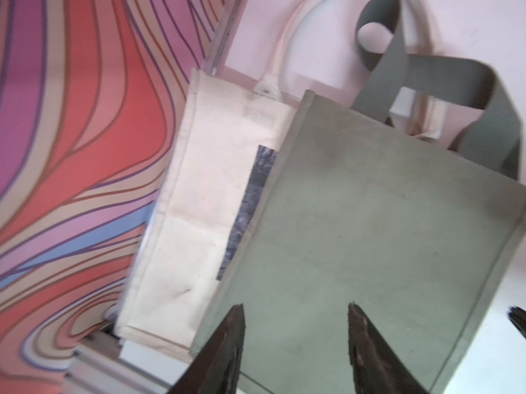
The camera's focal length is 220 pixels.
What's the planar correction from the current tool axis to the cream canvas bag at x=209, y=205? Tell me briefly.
Shift 4.2 inches left and 1.9 inches down.

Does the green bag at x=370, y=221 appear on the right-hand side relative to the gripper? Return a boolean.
true

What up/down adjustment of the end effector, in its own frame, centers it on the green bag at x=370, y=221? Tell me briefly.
Move 1.8 inches down.

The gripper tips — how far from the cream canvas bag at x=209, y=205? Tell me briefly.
The cream canvas bag at x=209, y=205 is 8.4 inches away.

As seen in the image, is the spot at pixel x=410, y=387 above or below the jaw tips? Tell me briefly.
The spot at pixel x=410, y=387 appears below the jaw tips in the image.

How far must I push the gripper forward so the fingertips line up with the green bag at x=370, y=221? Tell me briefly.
That'd be 5.5 inches.

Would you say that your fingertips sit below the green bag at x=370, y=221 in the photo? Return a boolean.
True.

